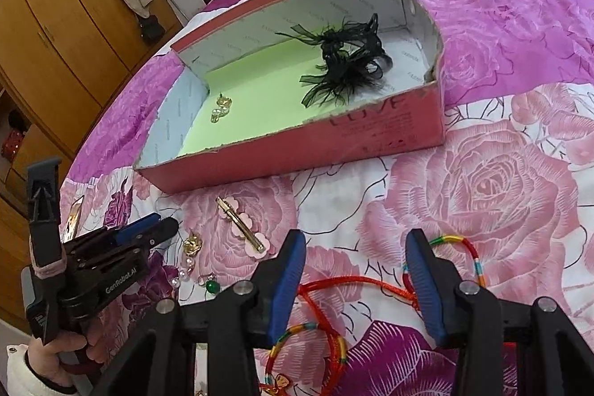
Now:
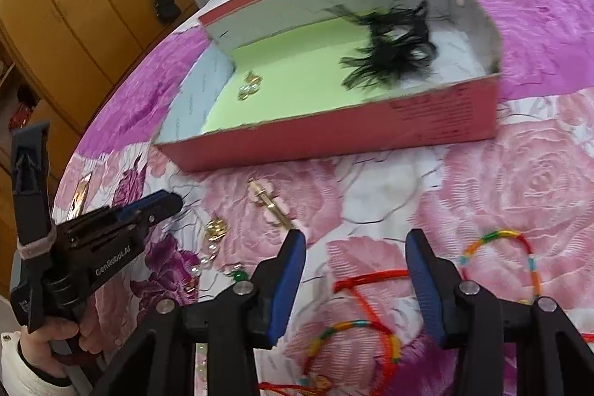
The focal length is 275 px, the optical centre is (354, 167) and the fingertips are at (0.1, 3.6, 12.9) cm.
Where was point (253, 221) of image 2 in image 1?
[223, 236]
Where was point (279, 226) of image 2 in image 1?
[244, 239]
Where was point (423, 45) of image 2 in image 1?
[378, 57]
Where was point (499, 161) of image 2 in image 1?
[446, 167]
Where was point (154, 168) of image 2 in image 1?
[139, 190]
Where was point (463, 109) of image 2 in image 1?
[402, 120]
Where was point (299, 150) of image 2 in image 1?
[263, 168]
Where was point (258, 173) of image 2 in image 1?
[226, 192]
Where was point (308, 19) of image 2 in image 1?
[272, 40]
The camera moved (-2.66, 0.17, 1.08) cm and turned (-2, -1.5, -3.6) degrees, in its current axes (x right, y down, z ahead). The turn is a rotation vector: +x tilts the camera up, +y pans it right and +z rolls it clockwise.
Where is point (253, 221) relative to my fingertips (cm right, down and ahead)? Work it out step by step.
Match in image 1: (223, 236)
Lens distortion: too large to triangulate
Depth by eye ~ 17.5 cm
Right of the camera ~ -6.8 cm
Down from the camera ~ 3.7 cm
From the fingertips = (right, down, depth) - fingertips = (-6.8, 3.7, 17.5) - (0.1, 3.6, 12.9) = (-6.9, 0.1, 4.6) cm
Is that point where the fingertips would close? no
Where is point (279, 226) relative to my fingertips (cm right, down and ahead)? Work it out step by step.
Match in image 1: (244, 239)
Lens distortion: too large to triangulate
Depth by eye ~ 16.8 cm
Right of the camera ~ -4.8 cm
Down from the camera ~ 3.8 cm
From the fingertips = (right, down, depth) - fingertips = (-4.8, 3.8, 16.8) - (0.1, 3.6, 12.9) = (-4.9, 0.2, 3.9) cm
Is that point where the fingertips would close? no
